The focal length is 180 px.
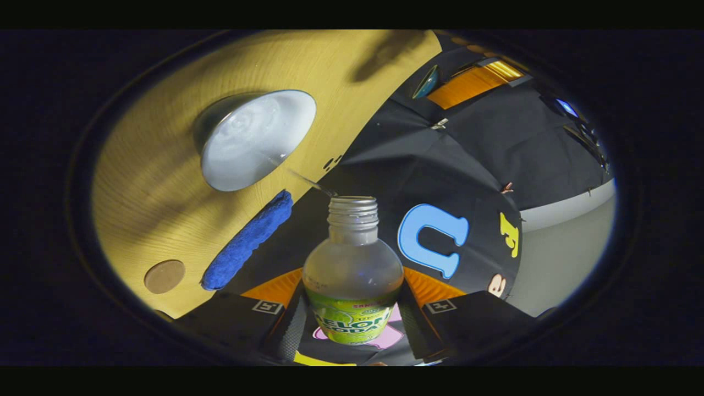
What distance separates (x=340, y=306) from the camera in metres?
0.082

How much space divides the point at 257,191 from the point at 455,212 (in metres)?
0.614

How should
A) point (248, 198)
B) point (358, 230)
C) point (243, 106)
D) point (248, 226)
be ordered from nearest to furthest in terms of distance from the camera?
1. point (243, 106)
2. point (358, 230)
3. point (248, 198)
4. point (248, 226)

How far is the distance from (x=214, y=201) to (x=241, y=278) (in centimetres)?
42.4

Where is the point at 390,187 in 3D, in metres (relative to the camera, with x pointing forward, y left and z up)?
(0.572, -0.124, 0.058)

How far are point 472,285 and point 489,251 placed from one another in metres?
0.190

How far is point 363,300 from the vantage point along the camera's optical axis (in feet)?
0.263

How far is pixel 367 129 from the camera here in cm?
56.4

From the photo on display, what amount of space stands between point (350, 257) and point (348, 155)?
0.560 m

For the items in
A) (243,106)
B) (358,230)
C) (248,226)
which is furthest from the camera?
(248,226)

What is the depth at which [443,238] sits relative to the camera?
54.0 cm

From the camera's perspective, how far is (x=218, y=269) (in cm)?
23.6

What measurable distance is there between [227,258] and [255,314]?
28.8 centimetres

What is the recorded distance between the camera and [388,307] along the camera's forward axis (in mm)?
91

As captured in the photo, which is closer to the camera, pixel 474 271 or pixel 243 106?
pixel 243 106

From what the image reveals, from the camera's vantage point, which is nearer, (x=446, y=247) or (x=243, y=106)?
(x=243, y=106)

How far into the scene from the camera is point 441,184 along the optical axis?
1.737 ft

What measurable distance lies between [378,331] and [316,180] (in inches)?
20.84

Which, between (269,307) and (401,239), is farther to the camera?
(401,239)

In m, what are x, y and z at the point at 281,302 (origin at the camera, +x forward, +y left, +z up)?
(0.076, 0.040, -0.063)

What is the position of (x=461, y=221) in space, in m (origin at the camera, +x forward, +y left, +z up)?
(0.546, -0.397, -0.079)

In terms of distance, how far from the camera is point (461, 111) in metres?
0.456

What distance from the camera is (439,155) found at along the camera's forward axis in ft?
1.678
